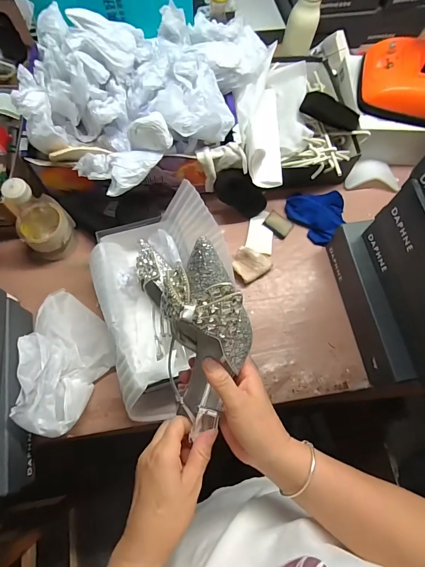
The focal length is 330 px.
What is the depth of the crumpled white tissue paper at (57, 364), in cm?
58.0
